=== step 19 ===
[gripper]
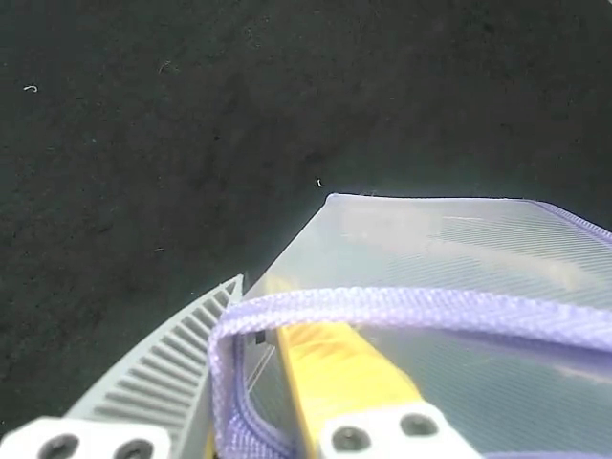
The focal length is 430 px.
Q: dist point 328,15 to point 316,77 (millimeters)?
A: About 41 mm apart.
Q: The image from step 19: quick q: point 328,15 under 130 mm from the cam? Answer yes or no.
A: No.
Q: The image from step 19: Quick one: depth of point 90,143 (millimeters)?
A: Around 273 mm.
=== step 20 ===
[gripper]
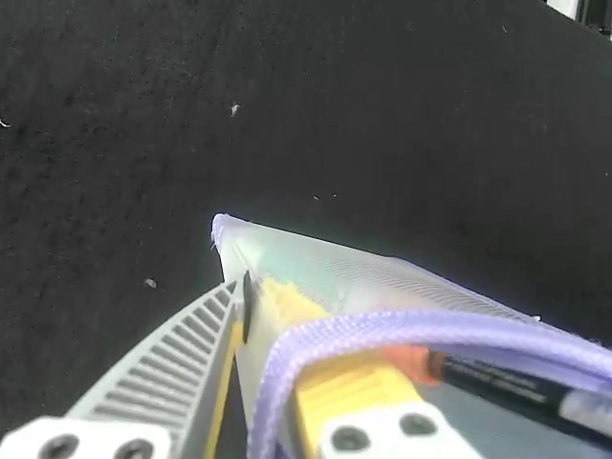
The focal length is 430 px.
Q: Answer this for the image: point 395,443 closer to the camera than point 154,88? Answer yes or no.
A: Yes.
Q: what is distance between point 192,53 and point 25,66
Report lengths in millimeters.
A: That's roughly 93 mm.
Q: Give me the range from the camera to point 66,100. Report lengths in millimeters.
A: It's about 246 mm away.
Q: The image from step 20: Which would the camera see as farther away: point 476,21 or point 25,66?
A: Point 476,21 lies farther out.
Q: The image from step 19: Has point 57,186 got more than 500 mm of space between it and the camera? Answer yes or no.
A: No.
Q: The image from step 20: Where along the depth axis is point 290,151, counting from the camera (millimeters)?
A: It's about 263 mm away.
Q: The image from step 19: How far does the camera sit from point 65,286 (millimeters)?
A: It's 269 mm away.
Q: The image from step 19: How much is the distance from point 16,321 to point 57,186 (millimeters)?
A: Around 86 mm.
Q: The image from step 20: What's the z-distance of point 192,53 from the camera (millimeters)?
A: Point 192,53 sits about 257 mm away.
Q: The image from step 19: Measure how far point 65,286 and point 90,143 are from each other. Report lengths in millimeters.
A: That's roughly 90 mm.
